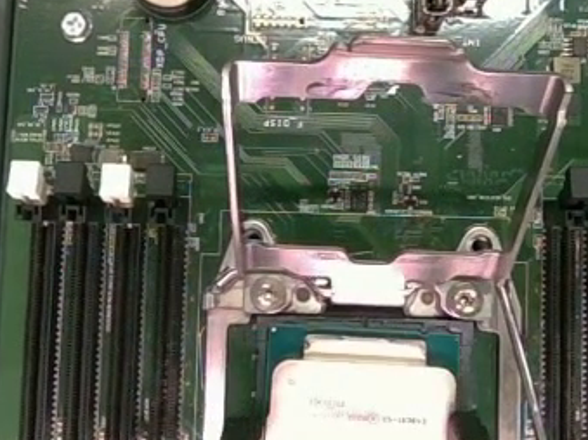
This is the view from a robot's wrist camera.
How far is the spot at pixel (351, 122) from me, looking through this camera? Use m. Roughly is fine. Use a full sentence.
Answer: The estimated depth of the spot at pixel (351, 122) from the camera is 0.17 meters.
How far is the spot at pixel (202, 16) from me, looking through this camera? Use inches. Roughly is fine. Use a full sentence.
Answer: The spot at pixel (202, 16) has a depth from the camera of 7 inches.
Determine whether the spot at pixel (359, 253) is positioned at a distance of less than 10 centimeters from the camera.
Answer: No.
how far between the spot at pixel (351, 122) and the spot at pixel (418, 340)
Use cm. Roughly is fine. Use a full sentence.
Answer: distance from the spot at pixel (351, 122) to the spot at pixel (418, 340) is roughly 6 centimeters
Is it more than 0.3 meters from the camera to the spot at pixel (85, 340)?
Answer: No.
